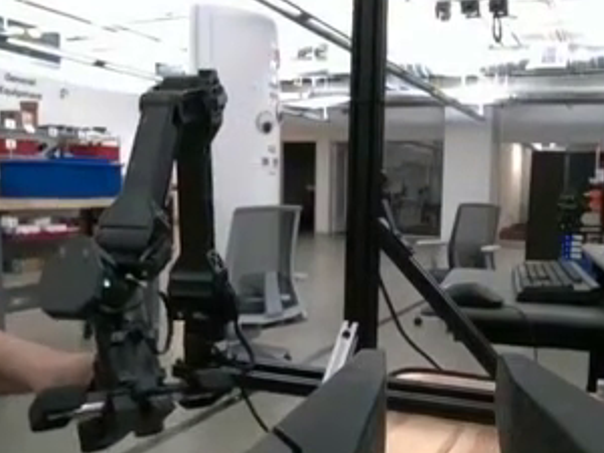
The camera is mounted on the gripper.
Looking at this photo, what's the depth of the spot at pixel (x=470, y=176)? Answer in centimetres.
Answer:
I'd say 524.4 cm.
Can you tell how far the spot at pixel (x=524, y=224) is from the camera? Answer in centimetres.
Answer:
About 505.1 cm from the camera.
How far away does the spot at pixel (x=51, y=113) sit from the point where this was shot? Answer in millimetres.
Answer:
Roughly 5645 mm.
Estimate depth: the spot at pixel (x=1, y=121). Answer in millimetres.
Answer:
I'd say 5566 mm.
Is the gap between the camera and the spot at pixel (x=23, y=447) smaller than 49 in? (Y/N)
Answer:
N.
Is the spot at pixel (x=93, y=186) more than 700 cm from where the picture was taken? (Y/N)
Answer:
N.
